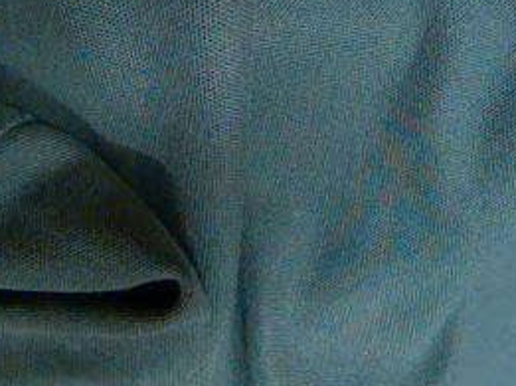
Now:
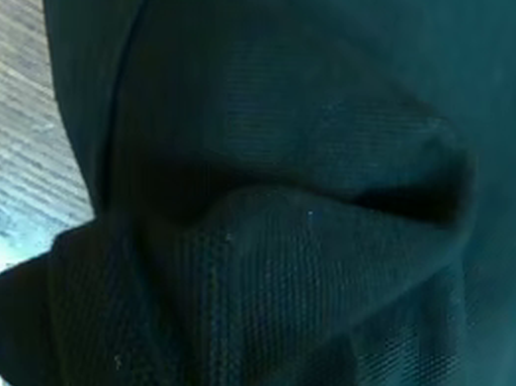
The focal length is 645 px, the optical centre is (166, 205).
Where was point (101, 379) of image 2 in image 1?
on the gripper
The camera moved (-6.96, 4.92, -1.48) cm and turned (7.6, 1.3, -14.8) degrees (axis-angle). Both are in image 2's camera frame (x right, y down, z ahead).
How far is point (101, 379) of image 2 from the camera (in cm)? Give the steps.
Same point in image 1: it moves with the camera, so can't triangulate
Depth by eye ≈ 7.8 cm
